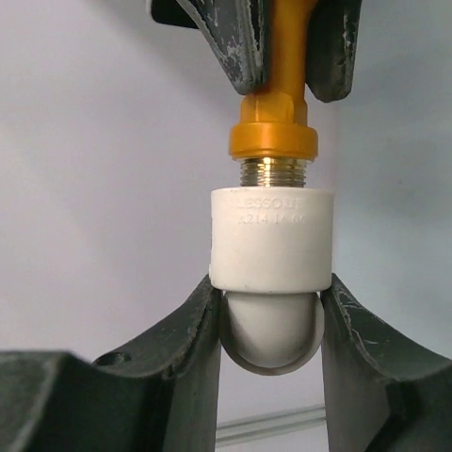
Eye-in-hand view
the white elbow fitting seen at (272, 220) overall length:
5.6 centimetres
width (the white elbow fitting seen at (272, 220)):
3.6 centimetres
